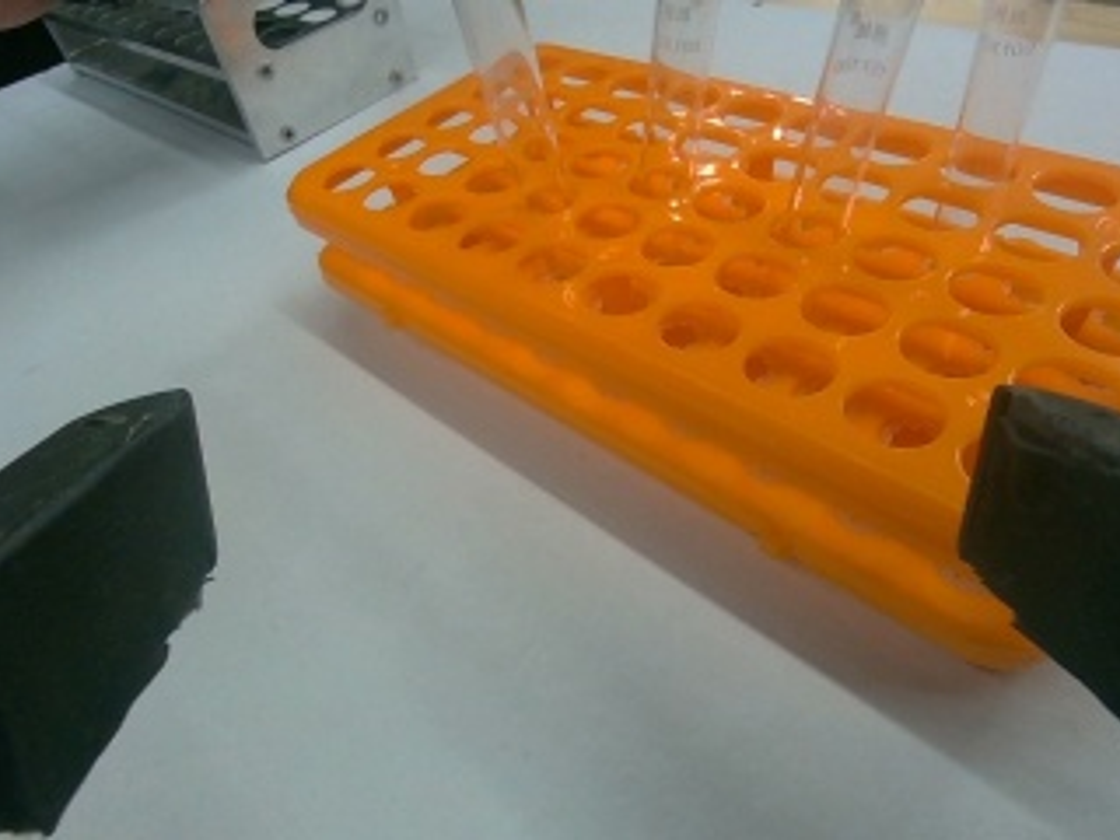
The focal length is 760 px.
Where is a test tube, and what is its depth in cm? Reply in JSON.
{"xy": [992, 117], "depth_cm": 17.7}
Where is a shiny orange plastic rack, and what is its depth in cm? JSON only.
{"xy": [775, 358], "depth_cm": 16.4}
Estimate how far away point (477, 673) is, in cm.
17.3
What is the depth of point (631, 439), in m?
0.184
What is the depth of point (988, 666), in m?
0.145
